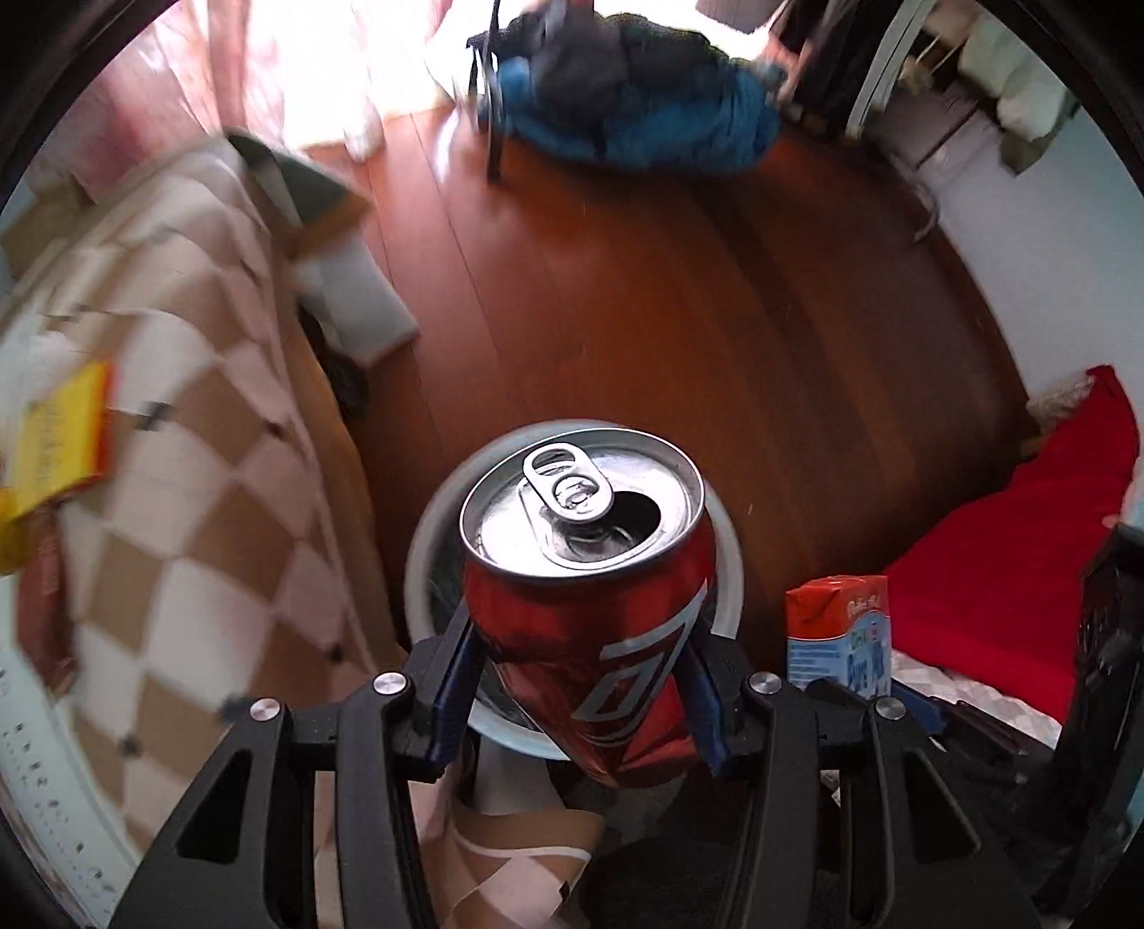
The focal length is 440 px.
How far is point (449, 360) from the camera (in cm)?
59.5
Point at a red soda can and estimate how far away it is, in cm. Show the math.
Pixel: (590, 537)
Edges: (472, 616), (703, 601)
Span in pixels = √((703 - 472)² + (616 - 601)²) = 231 px
Physical span ≈ 5.0 cm
Distance = focal length · physical span / span in pixels = 440 · 5.0 / 231 = 9.5 cm
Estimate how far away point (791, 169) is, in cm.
86.6
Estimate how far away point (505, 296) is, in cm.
63.0
